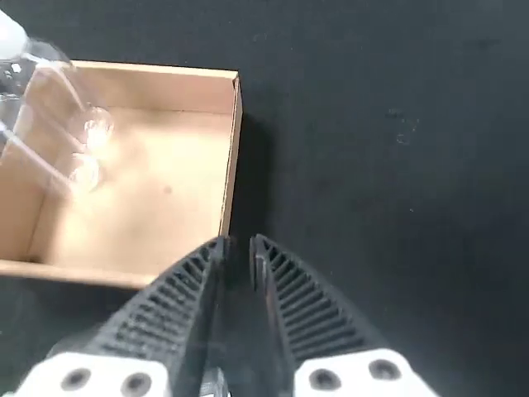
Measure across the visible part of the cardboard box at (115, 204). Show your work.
Physical size ~ 15.2 cm
Opposite edges: (110, 285), (126, 64)
Size in the image = sqrt((126 - 110)**2 + (285 - 64)**2) = 222 px
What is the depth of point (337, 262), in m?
0.27
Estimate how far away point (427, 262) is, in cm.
26.7
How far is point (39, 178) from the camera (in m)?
0.28
